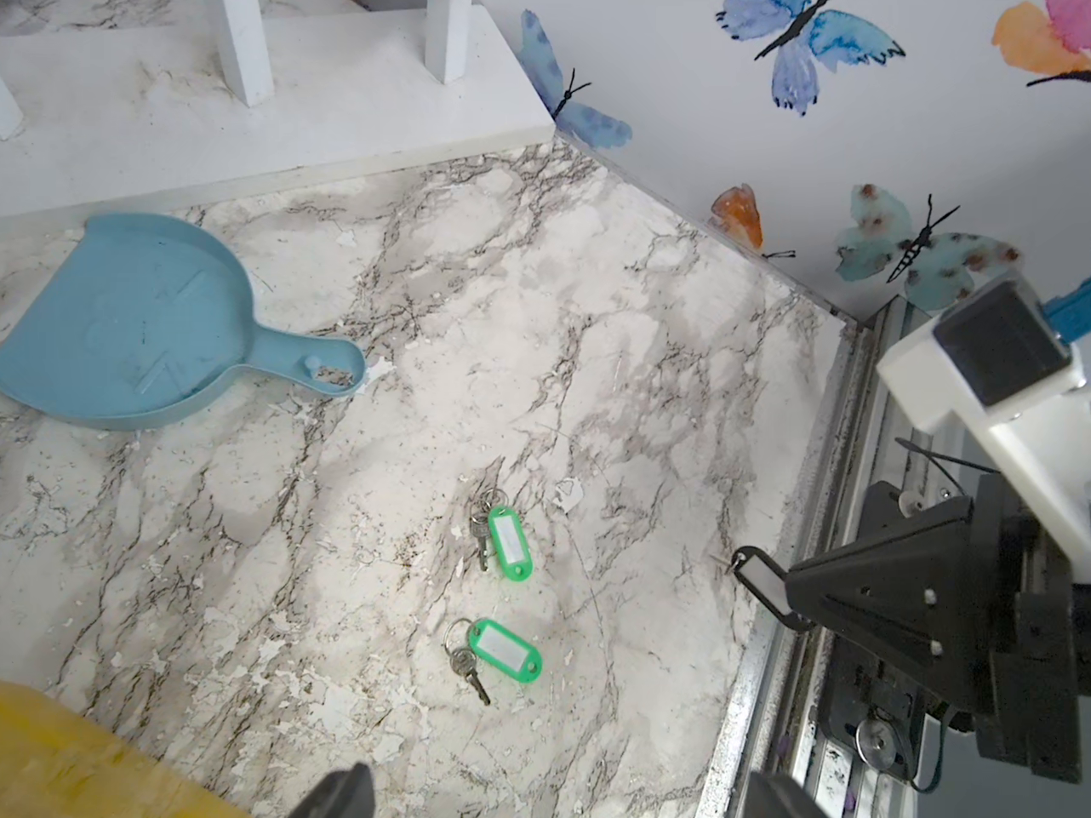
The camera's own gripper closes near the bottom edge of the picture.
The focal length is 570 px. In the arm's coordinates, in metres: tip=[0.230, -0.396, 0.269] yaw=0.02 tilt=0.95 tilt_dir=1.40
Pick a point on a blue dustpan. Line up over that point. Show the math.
Blue dustpan: at (134, 335)
Where the gripper would land: (438, 776)
Offset right in the image ≈ -0.207 m
Offset up in the image ≈ 0.231 m
Image right, in the arm's axes = (cos(yaw), sin(yaw)) = (cos(0.02), sin(0.02)) = (1.000, 0.020)
Image up, in the arm's axes = (-sin(yaw), cos(yaw)) = (-0.020, 1.000)
Move = offset right × image right + offset up × image up = -0.207 × (1.000, 0.020) + 0.231 × (-0.020, 1.000) = (-0.212, 0.227) m
New position = tip + move = (0.230, -0.396) + (-0.212, 0.227) = (0.018, -0.169) m
Distance to move = √((-0.212)² + 0.227²) = 0.311 m
Already lined up (within 0.02 m)? 0.311 ≥ 0.02, so no
